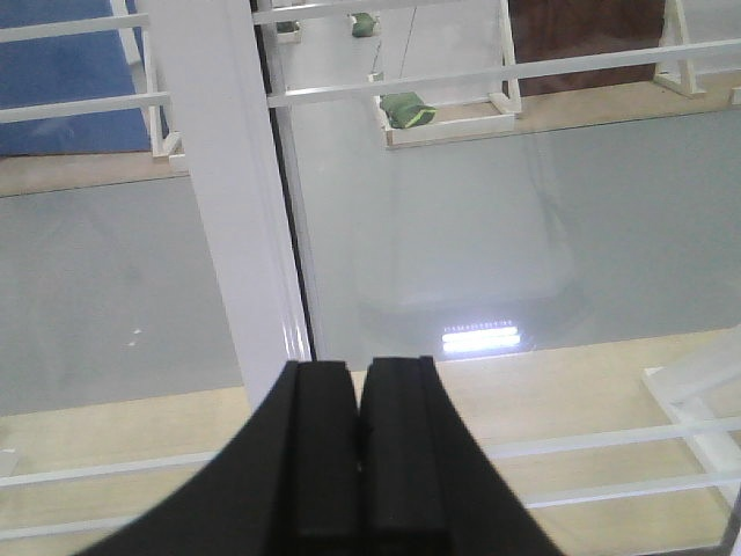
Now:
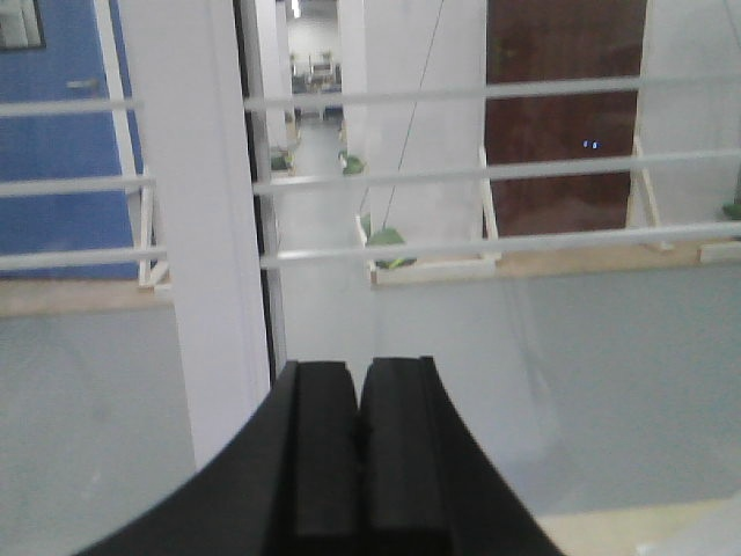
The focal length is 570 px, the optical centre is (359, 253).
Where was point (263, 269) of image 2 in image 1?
[271, 108]
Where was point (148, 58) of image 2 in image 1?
out of view
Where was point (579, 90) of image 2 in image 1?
out of view
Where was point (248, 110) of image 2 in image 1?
out of view
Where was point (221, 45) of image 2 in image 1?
out of view
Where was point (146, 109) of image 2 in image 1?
out of view
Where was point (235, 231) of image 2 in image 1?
[236, 61]
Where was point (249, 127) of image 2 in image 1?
out of view
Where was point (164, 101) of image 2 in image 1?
out of view
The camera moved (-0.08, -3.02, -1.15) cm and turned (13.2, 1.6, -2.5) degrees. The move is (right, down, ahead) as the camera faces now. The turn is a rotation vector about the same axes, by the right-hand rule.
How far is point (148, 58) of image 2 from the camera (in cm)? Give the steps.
In image 1: out of view, so can't triangulate
Depth ≈ 45.4 cm
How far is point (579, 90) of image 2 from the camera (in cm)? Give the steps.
In image 1: out of view, so can't triangulate
Depth ≈ 49.4 cm
